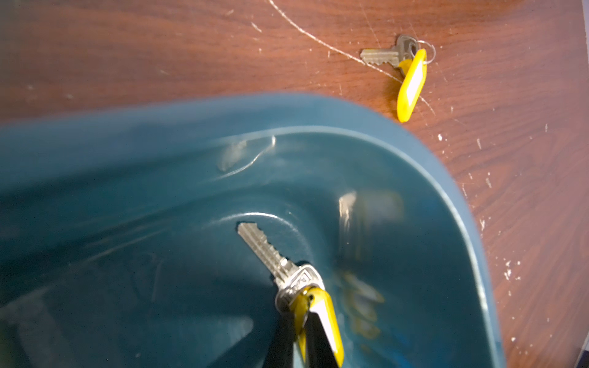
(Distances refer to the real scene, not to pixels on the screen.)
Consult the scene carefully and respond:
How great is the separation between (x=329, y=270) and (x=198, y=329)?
60 millimetres

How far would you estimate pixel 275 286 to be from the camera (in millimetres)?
93

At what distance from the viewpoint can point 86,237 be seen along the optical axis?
0.07 m

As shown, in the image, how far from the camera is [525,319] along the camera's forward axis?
223 mm

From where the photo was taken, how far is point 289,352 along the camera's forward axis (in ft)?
0.23

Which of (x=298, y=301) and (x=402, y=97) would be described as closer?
(x=298, y=301)

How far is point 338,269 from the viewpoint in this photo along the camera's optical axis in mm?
101

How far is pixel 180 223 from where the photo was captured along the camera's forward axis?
0.251 feet

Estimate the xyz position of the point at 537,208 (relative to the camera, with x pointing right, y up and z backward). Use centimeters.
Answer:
(28.4, -1.4, -24.0)

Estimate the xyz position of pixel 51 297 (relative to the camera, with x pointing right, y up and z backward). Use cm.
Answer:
(-7.3, -2.8, -6.1)

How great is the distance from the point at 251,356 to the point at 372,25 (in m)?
0.17

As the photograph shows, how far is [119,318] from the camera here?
6.9 centimetres

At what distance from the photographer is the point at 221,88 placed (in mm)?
83

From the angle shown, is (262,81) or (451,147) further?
(451,147)

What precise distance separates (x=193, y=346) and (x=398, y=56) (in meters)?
0.18

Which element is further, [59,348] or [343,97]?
[343,97]

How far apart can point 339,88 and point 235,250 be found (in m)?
0.09

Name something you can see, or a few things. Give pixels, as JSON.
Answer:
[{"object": "keys", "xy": [322, 315]}]
